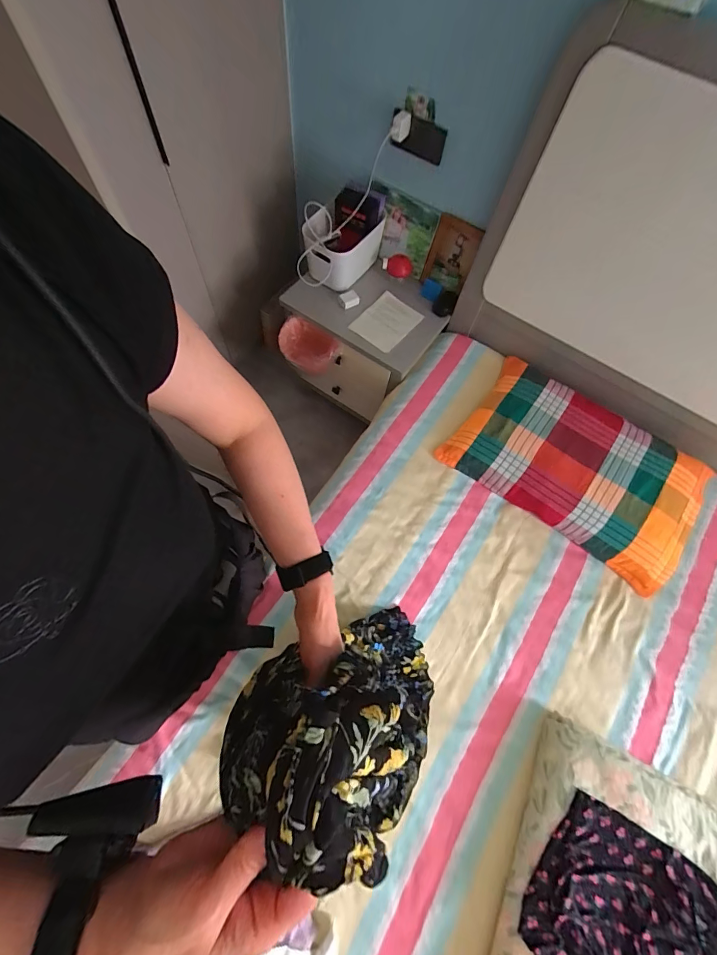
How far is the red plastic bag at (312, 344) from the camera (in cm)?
118.3
